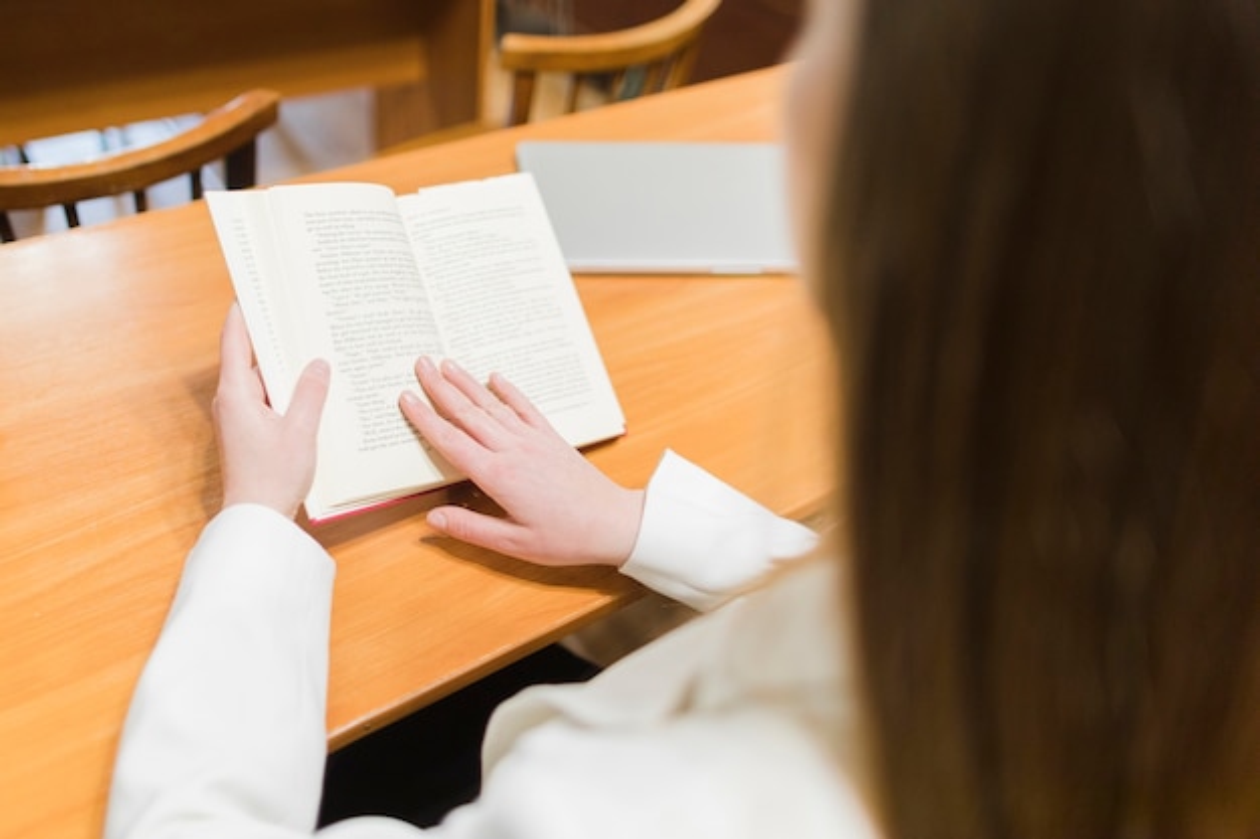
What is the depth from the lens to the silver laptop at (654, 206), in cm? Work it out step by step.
Edges: (518, 169), (784, 171)
True size across the line of sight ≈ 28.5 cm
Size in the image = √((784 - 518)² + (171 - 169)²) = 266 px
Focal length ≈ 1080 px
Depth = focal length · true size / size in the image = 1080 · 28.5 / 266 = 115.7 cm
